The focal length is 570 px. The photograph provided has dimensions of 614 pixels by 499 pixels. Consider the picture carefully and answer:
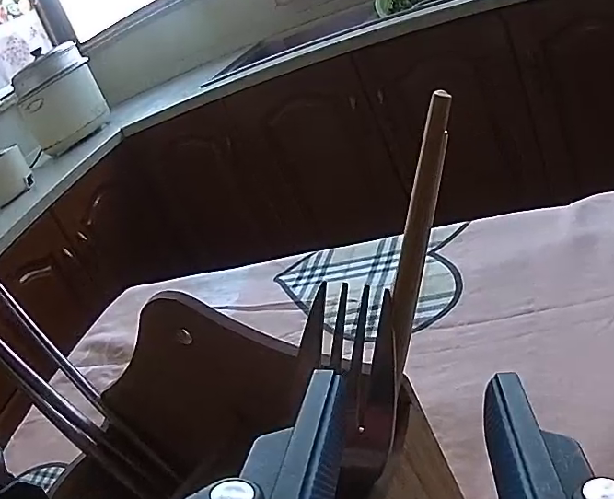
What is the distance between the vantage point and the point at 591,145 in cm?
118.6

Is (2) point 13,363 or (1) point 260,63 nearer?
(2) point 13,363

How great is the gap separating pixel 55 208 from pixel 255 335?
1.274 m

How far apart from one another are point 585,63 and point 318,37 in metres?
0.722

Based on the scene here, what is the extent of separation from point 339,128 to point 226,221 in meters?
0.449

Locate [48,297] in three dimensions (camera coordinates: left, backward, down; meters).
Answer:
(0.609, -1.224, 0.112)

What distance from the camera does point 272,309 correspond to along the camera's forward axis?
497 millimetres

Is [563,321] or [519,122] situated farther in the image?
[519,122]

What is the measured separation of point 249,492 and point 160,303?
12.0cm

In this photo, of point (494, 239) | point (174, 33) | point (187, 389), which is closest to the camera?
point (187, 389)

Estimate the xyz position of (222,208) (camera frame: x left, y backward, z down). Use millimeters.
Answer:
(239, -1578, -113)

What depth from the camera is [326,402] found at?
106 mm

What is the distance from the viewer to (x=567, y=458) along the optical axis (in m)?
0.082

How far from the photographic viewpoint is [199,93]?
1.406 m

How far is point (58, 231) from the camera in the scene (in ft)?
4.238

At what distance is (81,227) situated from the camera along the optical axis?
1.359 meters

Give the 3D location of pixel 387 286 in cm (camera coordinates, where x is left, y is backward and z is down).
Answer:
(-6.4, -45.3, 3.0)

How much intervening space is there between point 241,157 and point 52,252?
0.544m

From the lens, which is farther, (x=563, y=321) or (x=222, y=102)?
(x=222, y=102)

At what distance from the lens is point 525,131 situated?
122.0 centimetres

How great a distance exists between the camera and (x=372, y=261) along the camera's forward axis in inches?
19.35

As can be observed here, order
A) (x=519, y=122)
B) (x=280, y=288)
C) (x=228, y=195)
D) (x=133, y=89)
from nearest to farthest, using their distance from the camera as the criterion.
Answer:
(x=280, y=288) → (x=519, y=122) → (x=228, y=195) → (x=133, y=89)

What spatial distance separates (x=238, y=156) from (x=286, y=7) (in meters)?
0.619
